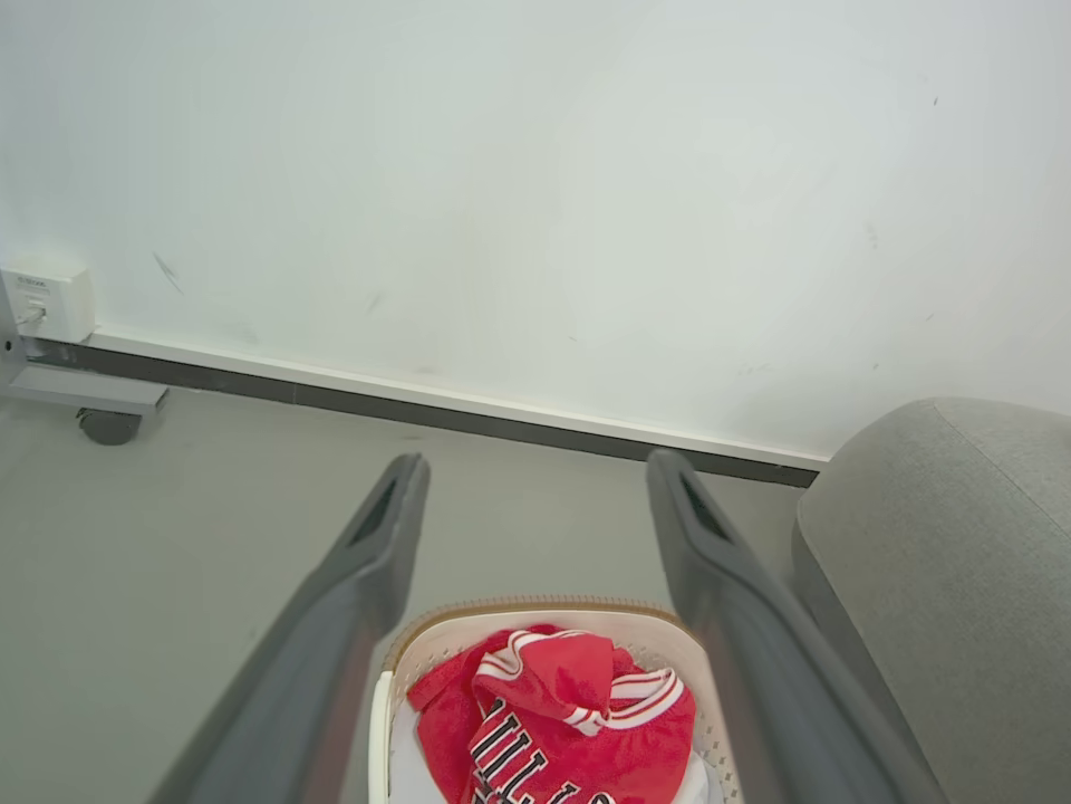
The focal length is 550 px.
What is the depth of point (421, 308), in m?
0.743
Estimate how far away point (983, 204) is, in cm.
68.7
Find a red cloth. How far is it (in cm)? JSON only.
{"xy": [565, 705], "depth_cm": 38.0}
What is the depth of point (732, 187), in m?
0.666
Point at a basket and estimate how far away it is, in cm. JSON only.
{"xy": [635, 623], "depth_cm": 49.6}
